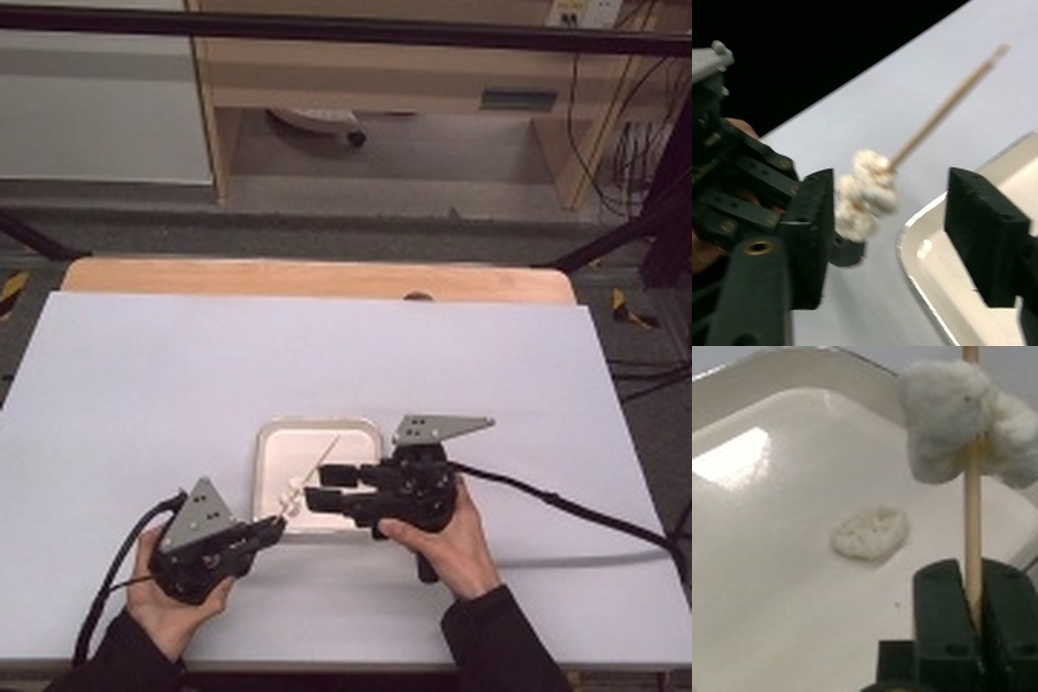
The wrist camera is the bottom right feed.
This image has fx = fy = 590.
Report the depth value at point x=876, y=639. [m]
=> 0.171 m.
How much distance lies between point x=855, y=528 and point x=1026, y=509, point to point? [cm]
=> 6.5 cm.
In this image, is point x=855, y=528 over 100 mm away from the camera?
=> Yep.
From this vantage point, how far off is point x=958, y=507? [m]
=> 0.216 m.
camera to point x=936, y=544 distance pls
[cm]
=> 20.1 cm.
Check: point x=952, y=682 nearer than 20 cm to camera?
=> Yep.
